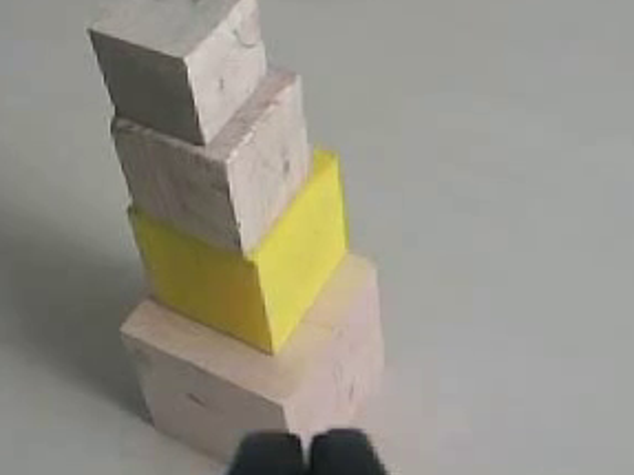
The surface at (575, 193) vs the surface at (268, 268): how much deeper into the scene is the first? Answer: 18.7 cm.
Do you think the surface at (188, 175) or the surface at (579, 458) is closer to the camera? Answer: The surface at (188, 175).
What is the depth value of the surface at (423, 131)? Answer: 63.4 cm.
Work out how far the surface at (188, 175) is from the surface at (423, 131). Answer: 28.7 cm.
